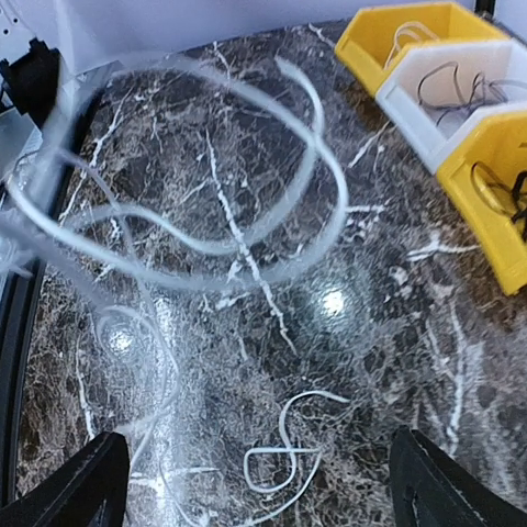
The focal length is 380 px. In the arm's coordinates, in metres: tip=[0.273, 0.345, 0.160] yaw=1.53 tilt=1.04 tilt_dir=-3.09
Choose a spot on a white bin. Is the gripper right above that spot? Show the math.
White bin: at (499, 59)
Spot straight below the gripper: (295, 471)
Offset right in the image: about 0.256 m
Offset up in the image: about 0.349 m
Image right, in the arm's axes = (cos(yaw), sin(yaw)) = (cos(1.53), sin(1.53)) = (0.041, 0.999)
Image up, in the arm's axes = (-sin(yaw), cos(yaw)) = (-0.999, 0.041)
Move = offset right * image right + offset up * image up = 0.256 * (0.041, 0.999) + 0.349 * (-0.999, 0.041) = (-0.338, 0.270) m
New position = tip + move = (0.273, 0.345) + (-0.338, 0.270) = (-0.065, 0.615) m
Distance to move = sqrt((-0.338)^2 + 0.270^2) = 0.433 m
Lined up (within 0.02 m)? 0.433 >= 0.02, so no
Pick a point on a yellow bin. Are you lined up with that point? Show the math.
Yellow bin: at (517, 260)
Spot straight below the gripper: (295, 471)
Offset right in the image: about 0.164 m
Offset up in the image: about 0.113 m
Image right, in the arm's axes = (cos(yaw), sin(yaw)) = (cos(1.53), sin(1.53)) = (0.041, 0.999)
Image up, in the arm's axes = (-sin(yaw), cos(yaw)) = (-0.999, 0.041)
Move = offset right * image right + offset up * image up = 0.164 * (0.041, 0.999) + 0.113 * (-0.999, 0.041) = (-0.106, 0.168) m
New position = tip + move = (0.273, 0.345) + (-0.106, 0.168) = (0.167, 0.513) m
Distance to move = sqrt((-0.106)^2 + 0.168^2) = 0.199 m
Lined up (within 0.02 m)? 0.199 >= 0.02, so no
